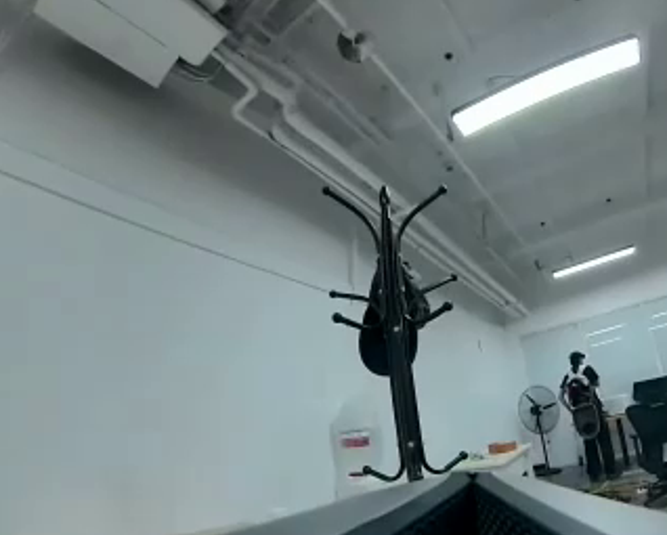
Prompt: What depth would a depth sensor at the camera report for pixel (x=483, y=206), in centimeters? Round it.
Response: 369 cm

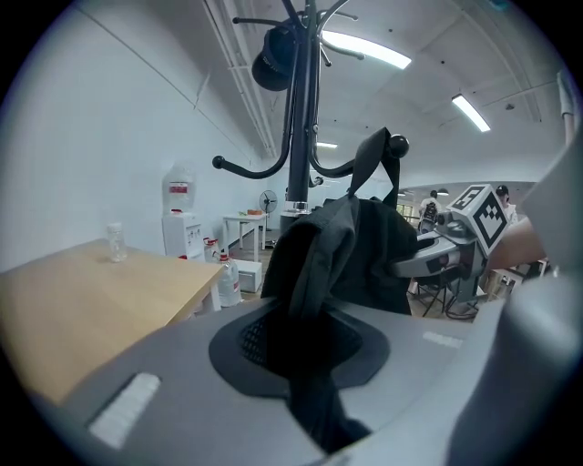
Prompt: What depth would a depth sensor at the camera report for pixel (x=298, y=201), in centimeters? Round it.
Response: 20 cm

